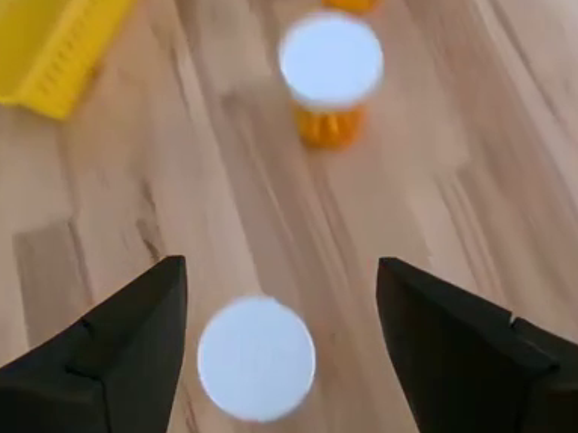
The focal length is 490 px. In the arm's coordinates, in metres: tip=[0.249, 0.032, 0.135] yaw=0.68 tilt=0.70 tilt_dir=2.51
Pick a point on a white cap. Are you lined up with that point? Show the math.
White cap: pixel (255, 350)
Going straight down, the gripper lands at: (327, 316)
Error right in the image ≈ -0.024 m
Error up in the image ≈ -0.017 m
Image right, in the arm's axes = (cos(yaw), sin(yaw)) = (cos(0.68), sin(0.68)) = (0.778, 0.629)
Image up, in the arm's axes = (-sin(yaw), cos(yaw)) = (-0.629, 0.778)
Move = error right × image right + error up × image up = -0.024 × (0.778, 0.629) + (-0.017) × (-0.629, 0.778) = (-0.008, -0.028) m
New position = tip + move = (0.249, 0.032) + (-0.008, -0.028) = (0.241, 0.004) m
Distance to move = √((-0.008)² + (-0.028)²) = 0.029 m
Lined up (within 0.02 m)? 0.029 ≥ 0.02, so no
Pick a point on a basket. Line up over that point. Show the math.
Basket: pixel (0, 17)
Going straight down, the gripper lands at: (327, 316)
Error right in the image ≈ -0.209 m
Error up in the image ≈ 0.197 m
Image right, in the arm's axes = (cos(yaw), sin(yaw)) = (cos(0.68), sin(0.68)) = (0.778, 0.629)
Image up, in the arm's axes = (-sin(yaw), cos(yaw)) = (-0.629, 0.778)
Move = error right × image right + error up × image up = -0.209 × (0.778, 0.629) + 0.197 × (-0.629, 0.778) = (-0.287, 0.022) m
New position = tip + move = (0.249, 0.032) + (-0.287, 0.022) = (-0.038, 0.054) m
Distance to move = √((-0.287)² + 0.022²) = 0.288 m
Lined up before the move (within 0.02 m)? 0.288 ≥ 0.02, so no
